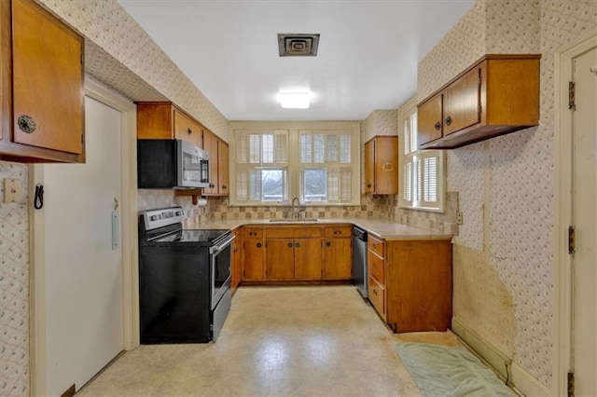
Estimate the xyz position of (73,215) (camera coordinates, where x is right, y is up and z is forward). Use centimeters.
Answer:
(-149, -11, 196)

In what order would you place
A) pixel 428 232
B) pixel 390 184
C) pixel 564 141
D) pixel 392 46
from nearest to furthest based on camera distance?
pixel 564 141 → pixel 392 46 → pixel 428 232 → pixel 390 184

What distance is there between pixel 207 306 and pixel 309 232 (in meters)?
1.91

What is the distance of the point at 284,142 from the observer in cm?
485

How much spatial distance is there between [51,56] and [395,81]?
9.39ft

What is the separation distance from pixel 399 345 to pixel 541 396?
95cm

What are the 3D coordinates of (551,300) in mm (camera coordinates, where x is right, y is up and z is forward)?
(1436, -579, 1686)

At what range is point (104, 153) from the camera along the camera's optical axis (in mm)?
2271

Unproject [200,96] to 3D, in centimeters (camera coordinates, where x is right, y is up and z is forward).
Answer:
(-113, 117, 341)

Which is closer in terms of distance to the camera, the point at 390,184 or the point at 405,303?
the point at 405,303

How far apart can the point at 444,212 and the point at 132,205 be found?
9.36 feet

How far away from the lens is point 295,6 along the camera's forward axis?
1888 millimetres

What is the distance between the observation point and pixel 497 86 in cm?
178

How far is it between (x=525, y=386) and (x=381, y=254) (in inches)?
53.3

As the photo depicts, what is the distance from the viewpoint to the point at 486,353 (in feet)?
7.34

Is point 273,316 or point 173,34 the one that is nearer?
point 173,34

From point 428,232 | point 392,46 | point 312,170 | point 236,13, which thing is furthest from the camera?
point 312,170

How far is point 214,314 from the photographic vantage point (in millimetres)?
2623

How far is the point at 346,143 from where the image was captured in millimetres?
4891

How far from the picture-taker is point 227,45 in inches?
92.6

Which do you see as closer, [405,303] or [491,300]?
[491,300]

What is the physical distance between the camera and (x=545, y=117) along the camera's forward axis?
5.66ft

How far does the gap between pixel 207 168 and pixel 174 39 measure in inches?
54.2
